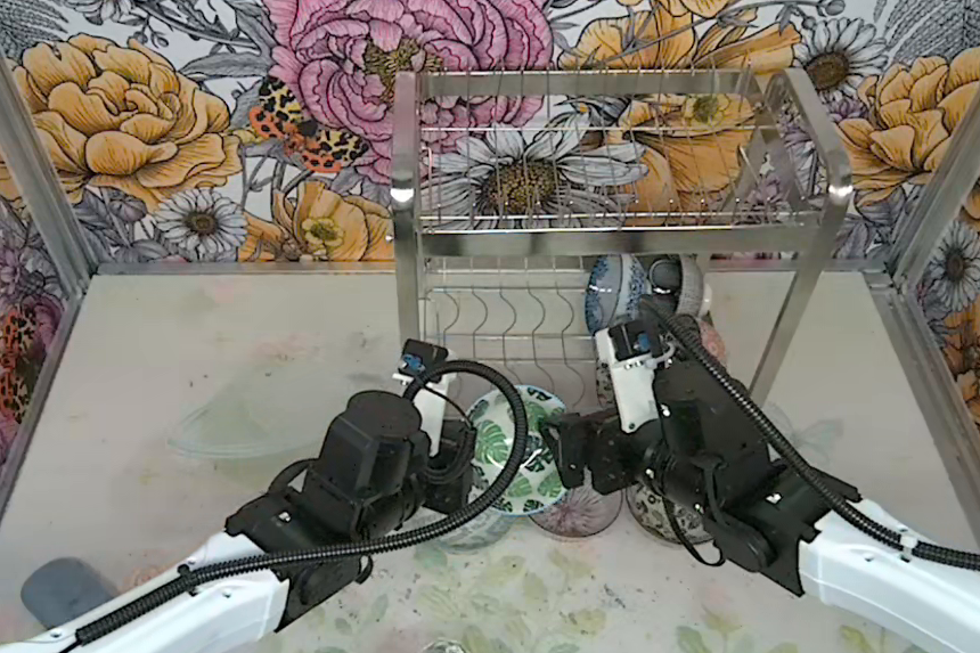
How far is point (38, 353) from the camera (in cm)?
115.8
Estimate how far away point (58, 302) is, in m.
1.212
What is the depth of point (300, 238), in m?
1.229
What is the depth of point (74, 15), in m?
0.968
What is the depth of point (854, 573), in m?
0.553
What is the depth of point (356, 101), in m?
1.061
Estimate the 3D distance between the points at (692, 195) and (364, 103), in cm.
45.7
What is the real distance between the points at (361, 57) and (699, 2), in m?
0.390
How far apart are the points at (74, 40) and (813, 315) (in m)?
0.866
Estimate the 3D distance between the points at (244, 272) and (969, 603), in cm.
99.8
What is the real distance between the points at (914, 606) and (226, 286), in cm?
95.3
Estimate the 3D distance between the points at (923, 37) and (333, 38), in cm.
69.0
